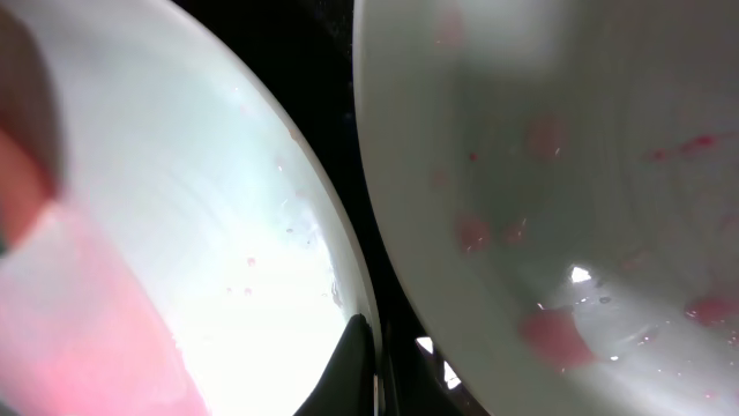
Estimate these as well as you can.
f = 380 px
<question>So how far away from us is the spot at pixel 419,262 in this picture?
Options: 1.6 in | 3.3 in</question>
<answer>3.3 in</answer>
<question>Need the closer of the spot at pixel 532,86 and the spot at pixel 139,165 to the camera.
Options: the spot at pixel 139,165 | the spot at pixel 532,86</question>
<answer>the spot at pixel 532,86</answer>
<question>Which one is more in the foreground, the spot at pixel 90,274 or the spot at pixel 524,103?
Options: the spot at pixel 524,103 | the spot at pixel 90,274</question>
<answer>the spot at pixel 524,103</answer>
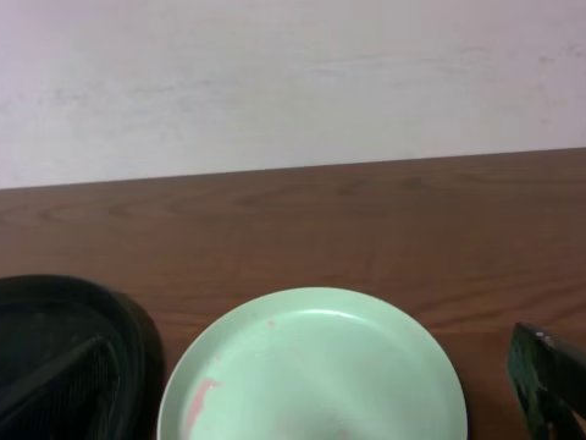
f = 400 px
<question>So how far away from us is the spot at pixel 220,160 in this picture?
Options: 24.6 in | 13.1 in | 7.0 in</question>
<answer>24.6 in</answer>
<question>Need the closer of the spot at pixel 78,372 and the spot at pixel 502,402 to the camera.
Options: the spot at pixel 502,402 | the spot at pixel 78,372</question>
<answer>the spot at pixel 78,372</answer>
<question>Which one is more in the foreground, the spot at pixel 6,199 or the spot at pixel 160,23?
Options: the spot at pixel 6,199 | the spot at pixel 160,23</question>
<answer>the spot at pixel 160,23</answer>
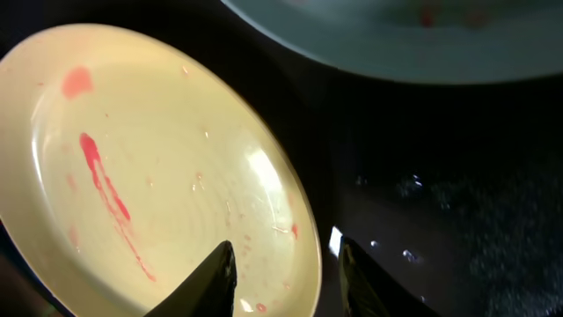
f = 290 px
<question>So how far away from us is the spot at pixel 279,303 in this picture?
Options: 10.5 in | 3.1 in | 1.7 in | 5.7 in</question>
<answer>5.7 in</answer>
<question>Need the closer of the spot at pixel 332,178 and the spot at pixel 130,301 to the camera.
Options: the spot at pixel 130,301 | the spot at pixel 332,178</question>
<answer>the spot at pixel 332,178</answer>
